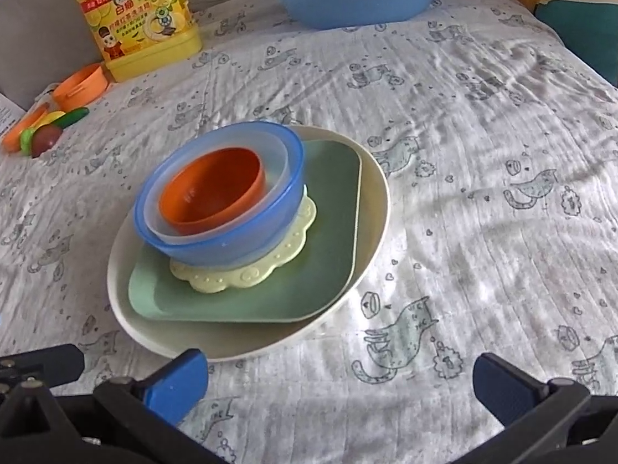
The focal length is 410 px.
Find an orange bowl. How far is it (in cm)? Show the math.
Position in the image: (212, 195)
Endpoints: (161, 216), (262, 165)
Span in the image = √((262 − 161)² + (216 − 165)²) = 113 px
True span ≈ 6.6 cm
Distance = focal length × true span ÷ span in the image = 410 × 6.6 ÷ 113 = 23.9 cm
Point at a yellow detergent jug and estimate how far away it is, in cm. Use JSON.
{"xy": [133, 12], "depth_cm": 43.3}
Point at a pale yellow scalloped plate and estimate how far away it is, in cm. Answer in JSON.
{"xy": [235, 275], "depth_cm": 22.3}
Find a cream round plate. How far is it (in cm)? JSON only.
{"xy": [257, 342], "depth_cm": 19.2}
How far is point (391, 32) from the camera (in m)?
0.430
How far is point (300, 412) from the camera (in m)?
0.176
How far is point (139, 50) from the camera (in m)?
0.478
